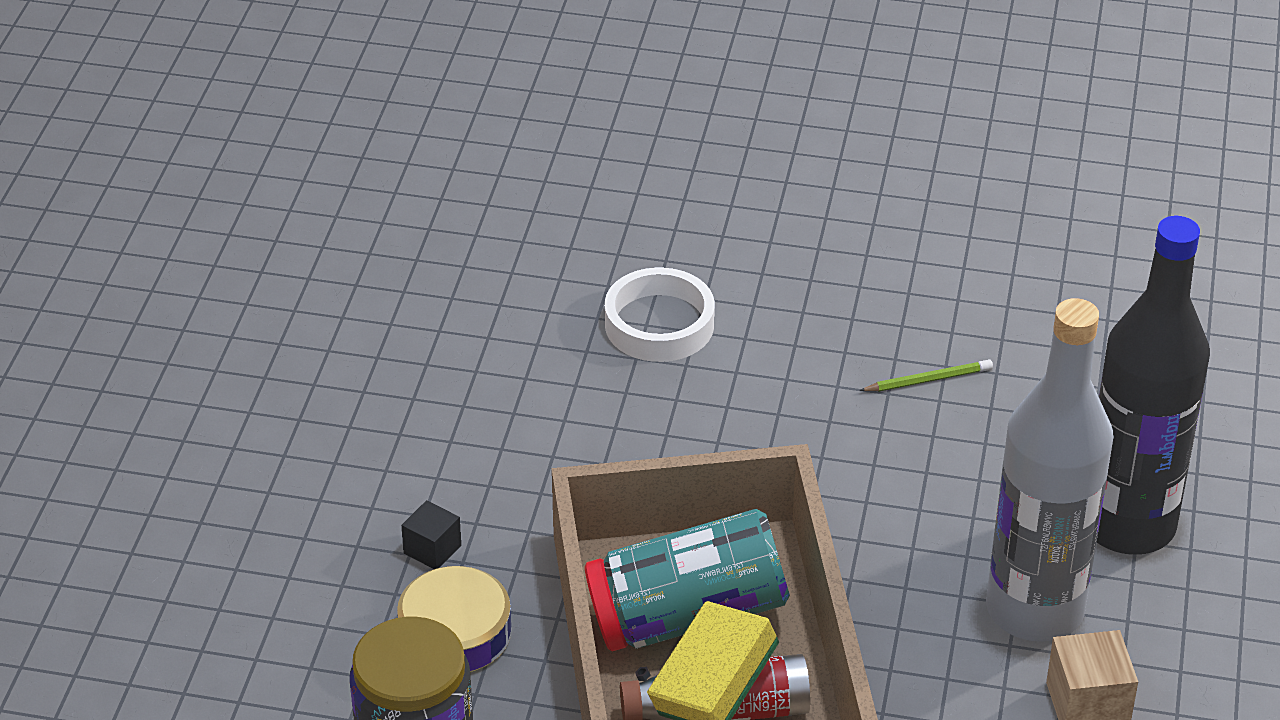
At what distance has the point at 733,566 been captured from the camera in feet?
6.758

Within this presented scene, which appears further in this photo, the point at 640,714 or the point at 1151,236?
the point at 1151,236

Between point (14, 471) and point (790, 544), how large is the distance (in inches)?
24.71

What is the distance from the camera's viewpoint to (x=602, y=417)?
230.3 centimetres

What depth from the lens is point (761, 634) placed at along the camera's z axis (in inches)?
78.94

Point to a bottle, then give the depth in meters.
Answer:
(1052, 490), 2.014 meters

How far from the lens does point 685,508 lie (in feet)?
7.179

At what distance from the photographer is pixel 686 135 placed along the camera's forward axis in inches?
101.44

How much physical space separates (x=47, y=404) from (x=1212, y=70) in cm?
112.8

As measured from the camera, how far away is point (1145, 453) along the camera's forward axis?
6.939 feet

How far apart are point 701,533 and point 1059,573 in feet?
0.875

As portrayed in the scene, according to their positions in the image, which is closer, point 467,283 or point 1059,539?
point 1059,539

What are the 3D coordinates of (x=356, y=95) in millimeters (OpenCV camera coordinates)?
(-265, -248, 2620)

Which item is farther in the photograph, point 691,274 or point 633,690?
point 691,274

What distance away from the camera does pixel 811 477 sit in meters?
2.147

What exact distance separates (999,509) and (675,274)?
440 mm

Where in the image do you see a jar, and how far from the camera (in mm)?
(410, 673), 1931 mm

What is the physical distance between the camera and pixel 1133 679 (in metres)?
2.030

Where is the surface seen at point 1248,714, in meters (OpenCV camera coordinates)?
(0.450, 0.262, 2.072)
